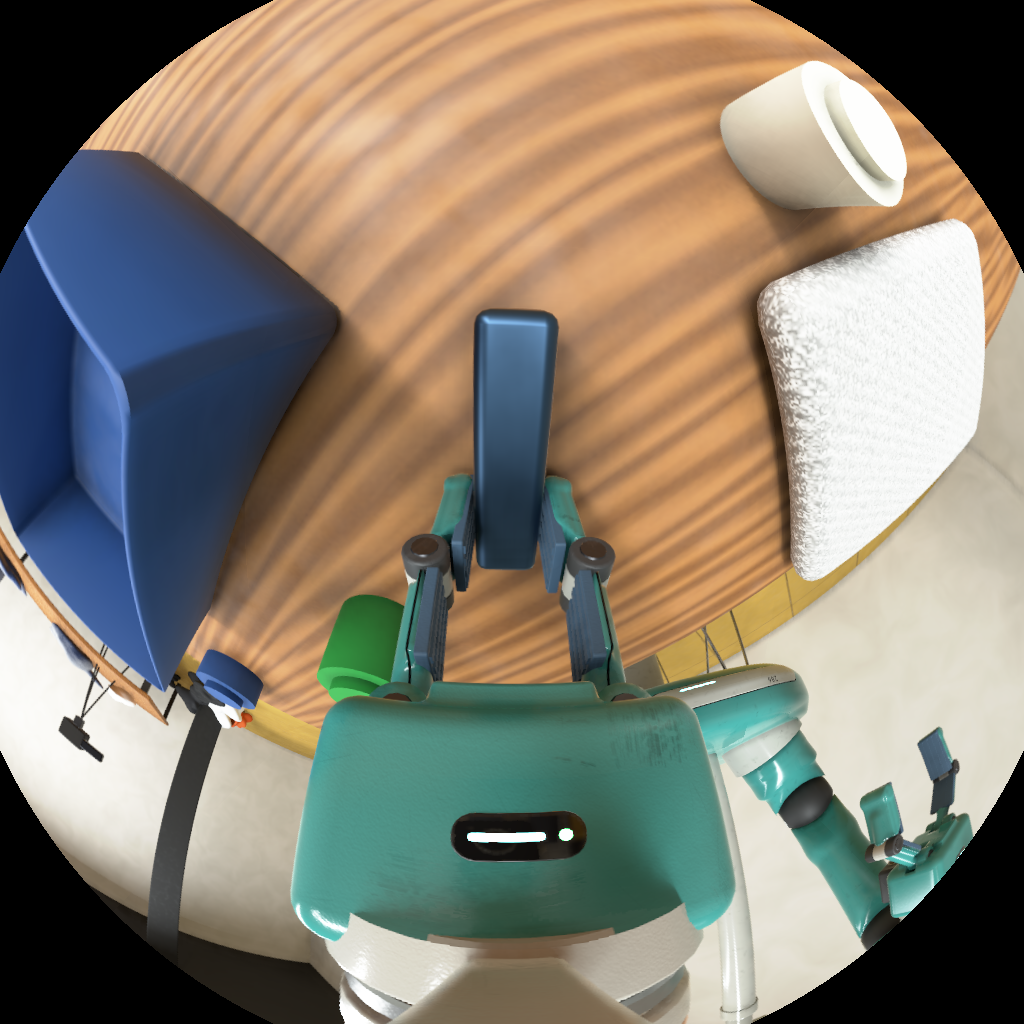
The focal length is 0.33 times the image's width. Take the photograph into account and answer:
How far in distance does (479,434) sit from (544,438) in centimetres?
2.1

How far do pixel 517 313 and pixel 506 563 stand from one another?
0.096 m

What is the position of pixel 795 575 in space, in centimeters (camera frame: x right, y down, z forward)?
(157.3, 35.2, 140.7)

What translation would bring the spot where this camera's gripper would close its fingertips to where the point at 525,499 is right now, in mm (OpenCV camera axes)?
(7, -7, -14)

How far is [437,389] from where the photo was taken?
0.130 metres

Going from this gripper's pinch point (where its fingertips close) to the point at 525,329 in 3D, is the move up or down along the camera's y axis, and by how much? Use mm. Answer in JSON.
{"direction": "up", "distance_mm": 56}

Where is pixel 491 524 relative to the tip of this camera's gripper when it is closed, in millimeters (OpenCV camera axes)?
(-6, 2, -7)

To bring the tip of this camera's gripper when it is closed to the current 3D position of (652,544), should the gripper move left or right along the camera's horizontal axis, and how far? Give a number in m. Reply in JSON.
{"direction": "right", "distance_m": 0.081}

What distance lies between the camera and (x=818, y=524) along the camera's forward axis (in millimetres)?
135

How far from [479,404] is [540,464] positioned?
29mm

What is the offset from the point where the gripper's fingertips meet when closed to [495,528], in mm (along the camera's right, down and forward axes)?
(-5, 3, -6)

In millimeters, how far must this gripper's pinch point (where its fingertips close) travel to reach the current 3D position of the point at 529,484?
23

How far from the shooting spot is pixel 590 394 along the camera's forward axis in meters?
0.132

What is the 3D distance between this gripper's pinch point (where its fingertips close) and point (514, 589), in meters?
0.076

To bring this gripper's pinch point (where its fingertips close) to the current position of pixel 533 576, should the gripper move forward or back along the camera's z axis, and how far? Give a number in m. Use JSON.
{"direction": "forward", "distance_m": 0.056}

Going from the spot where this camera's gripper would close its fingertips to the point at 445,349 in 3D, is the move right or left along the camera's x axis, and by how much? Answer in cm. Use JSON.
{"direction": "left", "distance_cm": 2.4}

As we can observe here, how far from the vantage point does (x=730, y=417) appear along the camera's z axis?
0.445 feet

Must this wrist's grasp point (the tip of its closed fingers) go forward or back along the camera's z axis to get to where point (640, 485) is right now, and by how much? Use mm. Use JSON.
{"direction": "forward", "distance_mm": 22}

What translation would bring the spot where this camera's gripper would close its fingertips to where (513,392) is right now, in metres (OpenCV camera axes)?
(0.002, -0.040, -0.036)

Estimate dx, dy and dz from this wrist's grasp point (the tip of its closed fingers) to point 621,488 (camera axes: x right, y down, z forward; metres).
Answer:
(0.055, -0.014, 0.022)
